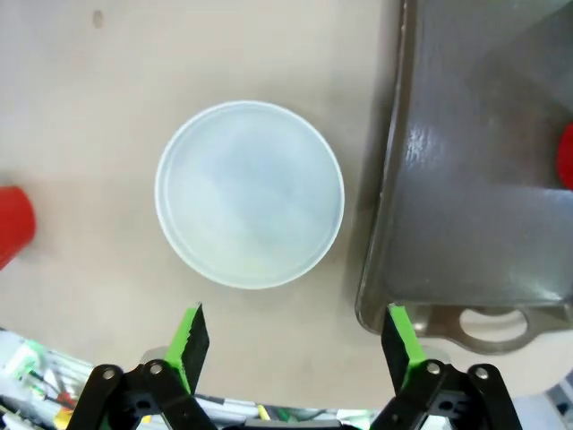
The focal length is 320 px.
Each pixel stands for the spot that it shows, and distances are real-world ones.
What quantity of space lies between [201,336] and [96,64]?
221 mm

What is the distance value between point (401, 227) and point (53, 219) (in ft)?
0.996

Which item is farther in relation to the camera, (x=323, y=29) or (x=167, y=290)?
(x=167, y=290)

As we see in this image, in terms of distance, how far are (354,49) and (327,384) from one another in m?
0.288

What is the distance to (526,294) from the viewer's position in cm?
24.5

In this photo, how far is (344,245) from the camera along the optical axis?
23.8 centimetres

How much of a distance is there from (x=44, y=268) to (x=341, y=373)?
317 mm

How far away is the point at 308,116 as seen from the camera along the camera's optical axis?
21.1 cm

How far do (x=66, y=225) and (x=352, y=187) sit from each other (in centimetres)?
25.0

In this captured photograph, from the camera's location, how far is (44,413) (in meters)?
0.566

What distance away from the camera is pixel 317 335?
0.874 ft

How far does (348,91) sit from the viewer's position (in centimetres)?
20.4

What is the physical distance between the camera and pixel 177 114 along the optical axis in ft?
0.704

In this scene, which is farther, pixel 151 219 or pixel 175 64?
pixel 151 219

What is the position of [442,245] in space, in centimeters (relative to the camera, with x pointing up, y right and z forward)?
(-1.9, 12.1, 23.3)

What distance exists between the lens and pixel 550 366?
28.1 centimetres

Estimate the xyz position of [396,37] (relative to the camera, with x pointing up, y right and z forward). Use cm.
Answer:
(12.6, 7.4, 18.8)

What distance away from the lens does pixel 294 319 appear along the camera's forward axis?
0.262 m

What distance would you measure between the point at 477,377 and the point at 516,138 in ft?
0.664

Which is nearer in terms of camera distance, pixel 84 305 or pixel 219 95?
pixel 219 95

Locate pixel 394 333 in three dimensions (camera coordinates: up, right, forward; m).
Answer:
(-0.043, 0.041, 0.114)
